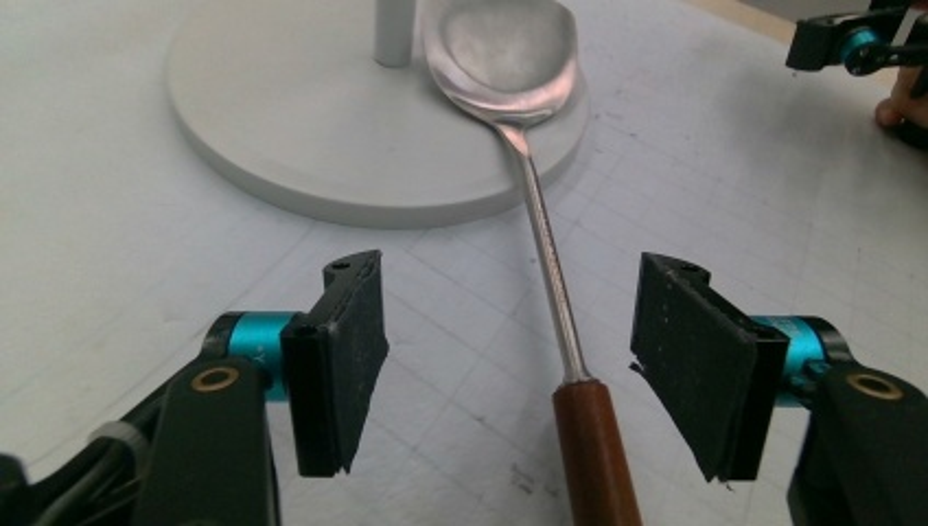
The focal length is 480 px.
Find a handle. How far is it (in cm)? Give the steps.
Location: (605, 505)
Edge pixels: (563, 461), (623, 451)
Size in the image = sqrt((623 - 563)^2 + (461 - 451)^2) = 61 px
Actual size: about 1.7 cm
Distance from the camera = focal length * actual size / size in the image = 480 * 1.7 / 61 = 13.4 cm
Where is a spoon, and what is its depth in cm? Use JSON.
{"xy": [500, 42], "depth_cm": 24.1}
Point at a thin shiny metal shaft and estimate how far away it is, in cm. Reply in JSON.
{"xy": [559, 301], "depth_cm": 17.9}
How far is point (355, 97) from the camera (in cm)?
22.2
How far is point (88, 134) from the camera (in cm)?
20.0
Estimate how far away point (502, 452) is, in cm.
14.8
